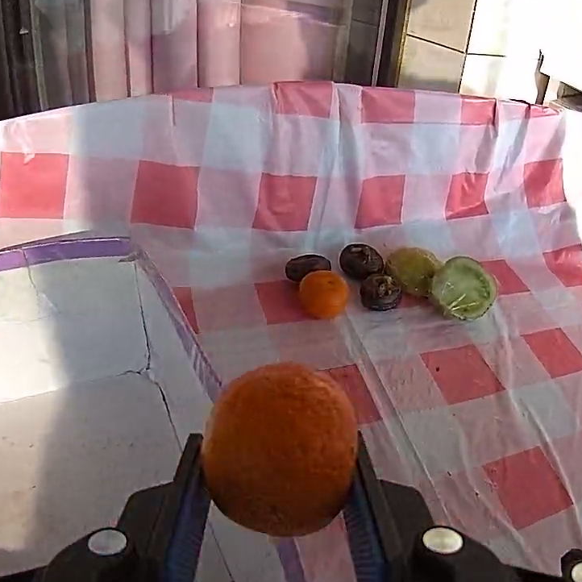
<question>Could you work out the distance between the plastic-wrapped half fruit at 465,289 and the orange at 277,457? Roughly is fine. Spell it out.</question>
<answer>fourteen inches</answer>
